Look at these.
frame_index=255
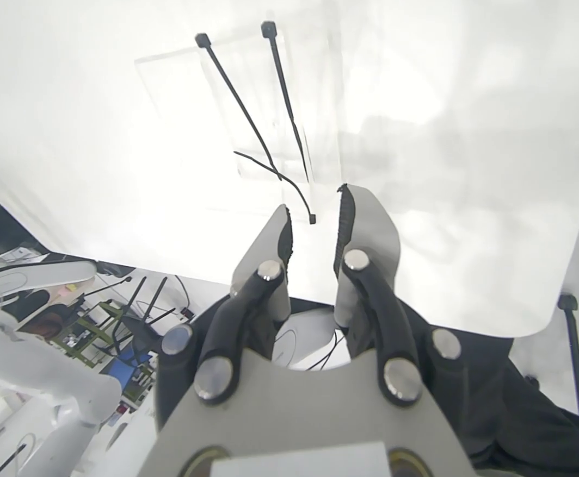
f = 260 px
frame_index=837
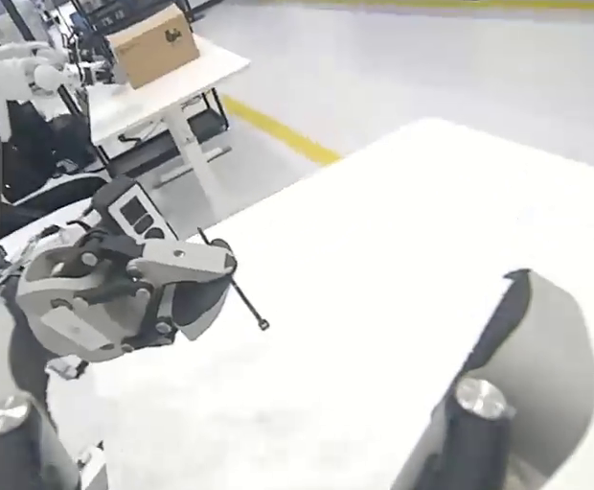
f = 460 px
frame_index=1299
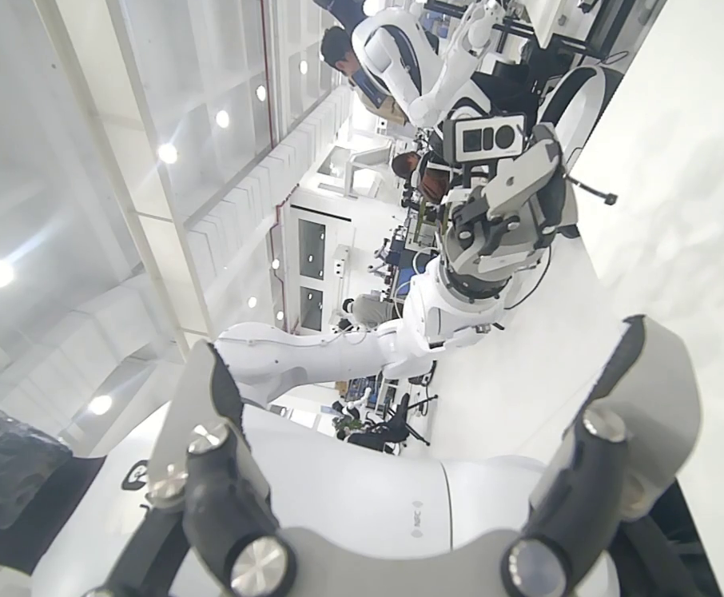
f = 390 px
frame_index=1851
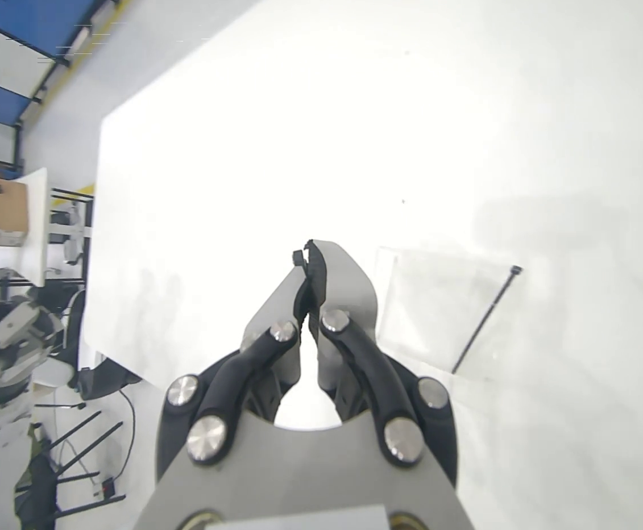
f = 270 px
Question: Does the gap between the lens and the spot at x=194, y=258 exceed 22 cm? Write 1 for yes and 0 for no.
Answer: 1

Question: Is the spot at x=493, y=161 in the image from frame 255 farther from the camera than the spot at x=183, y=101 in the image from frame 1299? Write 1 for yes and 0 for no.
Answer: 0

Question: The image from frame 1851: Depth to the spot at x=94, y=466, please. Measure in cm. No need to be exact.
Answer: 228

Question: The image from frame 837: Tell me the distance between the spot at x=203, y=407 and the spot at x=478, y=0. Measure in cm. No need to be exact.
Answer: 297

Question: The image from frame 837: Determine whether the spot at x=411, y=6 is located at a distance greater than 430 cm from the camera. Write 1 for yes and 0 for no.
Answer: 0

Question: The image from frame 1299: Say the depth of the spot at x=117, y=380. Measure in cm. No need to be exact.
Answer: 472

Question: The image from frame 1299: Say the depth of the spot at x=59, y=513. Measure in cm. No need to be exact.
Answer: 45

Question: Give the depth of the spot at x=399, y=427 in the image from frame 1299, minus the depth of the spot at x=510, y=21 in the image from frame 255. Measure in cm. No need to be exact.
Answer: 389

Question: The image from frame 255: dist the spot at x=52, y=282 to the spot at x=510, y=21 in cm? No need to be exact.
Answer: 224

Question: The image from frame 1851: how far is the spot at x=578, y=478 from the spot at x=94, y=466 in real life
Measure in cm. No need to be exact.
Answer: 357

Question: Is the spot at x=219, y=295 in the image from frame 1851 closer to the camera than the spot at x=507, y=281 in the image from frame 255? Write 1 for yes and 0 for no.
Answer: 0

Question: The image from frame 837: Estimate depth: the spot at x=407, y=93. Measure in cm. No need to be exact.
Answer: 217

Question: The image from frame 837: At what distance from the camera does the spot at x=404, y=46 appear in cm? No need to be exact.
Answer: 257

